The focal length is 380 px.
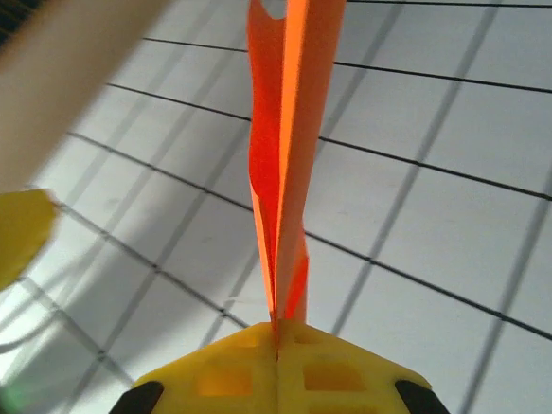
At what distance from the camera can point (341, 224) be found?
1.119 feet

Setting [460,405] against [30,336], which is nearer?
[460,405]

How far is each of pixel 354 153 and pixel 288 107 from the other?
309 millimetres

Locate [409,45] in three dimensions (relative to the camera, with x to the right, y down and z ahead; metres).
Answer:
(0.144, -0.175, 0.404)

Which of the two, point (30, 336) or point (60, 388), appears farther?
point (30, 336)

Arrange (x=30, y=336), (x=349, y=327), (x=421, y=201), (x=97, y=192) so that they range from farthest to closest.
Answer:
(x=97, y=192) → (x=30, y=336) → (x=421, y=201) → (x=349, y=327)

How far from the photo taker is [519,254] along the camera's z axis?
0.278 metres

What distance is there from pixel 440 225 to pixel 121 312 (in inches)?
12.66

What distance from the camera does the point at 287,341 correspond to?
0.256ft

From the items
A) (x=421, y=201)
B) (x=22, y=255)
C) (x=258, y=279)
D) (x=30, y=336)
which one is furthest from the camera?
(x=30, y=336)

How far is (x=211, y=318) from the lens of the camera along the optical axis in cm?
34.6

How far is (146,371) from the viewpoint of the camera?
0.347 metres

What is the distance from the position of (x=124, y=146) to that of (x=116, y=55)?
223 millimetres

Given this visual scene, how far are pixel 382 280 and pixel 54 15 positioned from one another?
2.084ft

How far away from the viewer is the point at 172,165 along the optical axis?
457mm

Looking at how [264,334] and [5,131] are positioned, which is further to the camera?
[5,131]

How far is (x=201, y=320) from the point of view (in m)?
0.349

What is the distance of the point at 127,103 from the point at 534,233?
527 millimetres

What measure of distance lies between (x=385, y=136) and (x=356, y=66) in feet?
0.351

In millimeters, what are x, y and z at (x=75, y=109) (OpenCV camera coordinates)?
(-331, -161, 604)

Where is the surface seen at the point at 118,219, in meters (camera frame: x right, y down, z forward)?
(-0.192, 0.015, 0.450)

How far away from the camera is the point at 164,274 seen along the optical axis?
15.36 inches

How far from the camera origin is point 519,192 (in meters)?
0.297
